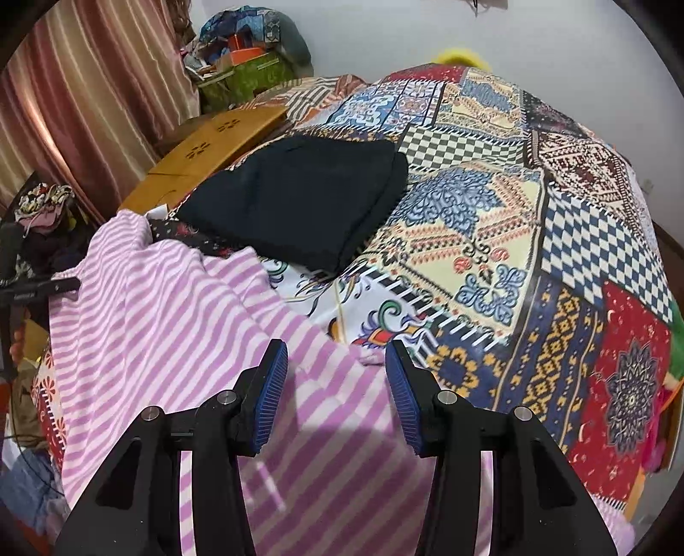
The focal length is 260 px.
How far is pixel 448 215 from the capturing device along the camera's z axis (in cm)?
21.3

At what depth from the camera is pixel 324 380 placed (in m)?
0.13

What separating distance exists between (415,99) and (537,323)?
464 millimetres

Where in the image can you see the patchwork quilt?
(513, 240)

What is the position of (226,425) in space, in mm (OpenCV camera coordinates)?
(-32, 41, 65)

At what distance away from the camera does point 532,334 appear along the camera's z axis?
0.16 metres

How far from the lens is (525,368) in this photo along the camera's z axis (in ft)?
0.49

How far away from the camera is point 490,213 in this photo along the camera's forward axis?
0.20 metres

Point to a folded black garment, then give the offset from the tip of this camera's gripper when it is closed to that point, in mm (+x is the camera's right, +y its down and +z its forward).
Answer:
(299, 201), offset (-36, -120, 126)

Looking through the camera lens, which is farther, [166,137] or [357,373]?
[166,137]

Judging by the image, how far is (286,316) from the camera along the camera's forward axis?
6.17 inches

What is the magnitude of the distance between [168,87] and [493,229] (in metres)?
1.77

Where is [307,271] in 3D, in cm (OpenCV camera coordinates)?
(-2.3, -1.1, 22.1)

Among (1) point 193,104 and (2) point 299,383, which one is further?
(1) point 193,104

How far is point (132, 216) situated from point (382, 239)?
31.2 cm

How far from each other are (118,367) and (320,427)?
0.626 ft

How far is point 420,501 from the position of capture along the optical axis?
0.08 meters

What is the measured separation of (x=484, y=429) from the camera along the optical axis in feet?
0.20

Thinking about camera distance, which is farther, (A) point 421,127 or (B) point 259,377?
(A) point 421,127
